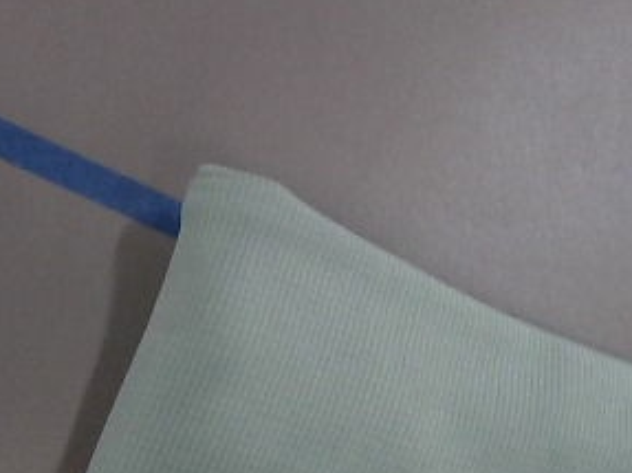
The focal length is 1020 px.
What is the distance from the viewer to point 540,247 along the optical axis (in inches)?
11.73

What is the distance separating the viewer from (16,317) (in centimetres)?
25.2

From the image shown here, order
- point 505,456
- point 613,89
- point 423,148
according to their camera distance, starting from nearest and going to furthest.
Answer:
1. point 505,456
2. point 423,148
3. point 613,89

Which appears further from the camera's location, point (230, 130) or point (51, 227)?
point (230, 130)

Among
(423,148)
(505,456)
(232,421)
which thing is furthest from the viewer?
(423,148)

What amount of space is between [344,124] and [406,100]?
0.021m

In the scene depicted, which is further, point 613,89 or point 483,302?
point 613,89

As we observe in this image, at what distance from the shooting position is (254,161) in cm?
28.2

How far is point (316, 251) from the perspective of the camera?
0.275m

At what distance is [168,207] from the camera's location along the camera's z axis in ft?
0.890

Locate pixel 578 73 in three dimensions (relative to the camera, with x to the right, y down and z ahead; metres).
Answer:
(0.081, -0.050, 0.320)

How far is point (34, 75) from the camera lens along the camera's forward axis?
0.889 ft

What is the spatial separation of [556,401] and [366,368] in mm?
57

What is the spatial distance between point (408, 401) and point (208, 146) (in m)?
0.088

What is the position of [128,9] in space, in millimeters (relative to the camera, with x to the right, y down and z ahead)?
(-51, -62, 284)

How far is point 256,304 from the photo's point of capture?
0.264 meters

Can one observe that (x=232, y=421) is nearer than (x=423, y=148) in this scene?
Yes

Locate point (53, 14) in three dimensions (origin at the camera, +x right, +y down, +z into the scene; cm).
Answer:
(-7.0, -6.0, 27.7)

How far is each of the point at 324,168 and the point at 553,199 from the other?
0.071 meters

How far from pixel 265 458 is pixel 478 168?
10.6 centimetres

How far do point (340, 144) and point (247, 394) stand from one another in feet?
0.258

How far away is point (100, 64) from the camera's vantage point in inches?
10.91

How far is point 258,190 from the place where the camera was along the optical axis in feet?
0.901
